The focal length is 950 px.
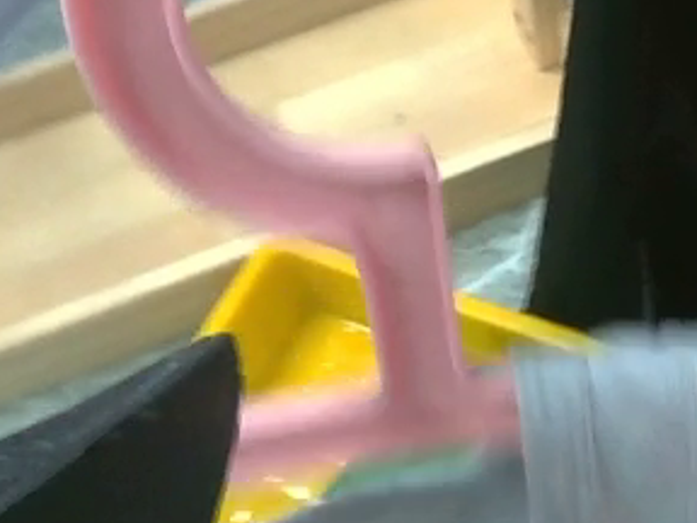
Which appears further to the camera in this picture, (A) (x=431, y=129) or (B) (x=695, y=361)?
(A) (x=431, y=129)

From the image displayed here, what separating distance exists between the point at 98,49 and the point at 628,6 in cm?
24.1

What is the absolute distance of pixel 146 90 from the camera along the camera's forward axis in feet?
0.47

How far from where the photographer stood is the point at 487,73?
662mm

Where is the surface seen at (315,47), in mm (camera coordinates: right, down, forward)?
(-23, -160, 720)

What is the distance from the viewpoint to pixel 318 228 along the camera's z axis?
0.16 meters

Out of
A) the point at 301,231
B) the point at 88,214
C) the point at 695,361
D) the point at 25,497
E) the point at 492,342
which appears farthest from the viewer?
the point at 88,214

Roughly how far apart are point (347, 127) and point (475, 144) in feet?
0.31

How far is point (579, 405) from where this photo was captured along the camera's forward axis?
7.19 inches

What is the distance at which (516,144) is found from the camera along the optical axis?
56.4 centimetres

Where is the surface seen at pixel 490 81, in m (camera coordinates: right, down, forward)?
(0.099, -0.126, 0.657)

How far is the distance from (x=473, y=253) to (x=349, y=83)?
0.571 feet

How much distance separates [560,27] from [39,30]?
17.48 inches

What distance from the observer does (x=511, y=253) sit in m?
0.59

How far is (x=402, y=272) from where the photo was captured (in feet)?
0.54

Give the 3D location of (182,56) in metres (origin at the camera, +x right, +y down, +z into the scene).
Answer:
(-0.023, -0.029, 0.141)

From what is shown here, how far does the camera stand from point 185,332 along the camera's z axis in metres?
0.61

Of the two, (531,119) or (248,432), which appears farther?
(531,119)

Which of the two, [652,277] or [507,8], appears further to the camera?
[507,8]

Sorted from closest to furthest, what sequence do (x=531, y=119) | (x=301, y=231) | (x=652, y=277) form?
(x=301, y=231) → (x=652, y=277) → (x=531, y=119)

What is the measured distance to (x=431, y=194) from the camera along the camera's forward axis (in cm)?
15.7

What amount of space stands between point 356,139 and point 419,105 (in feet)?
0.16
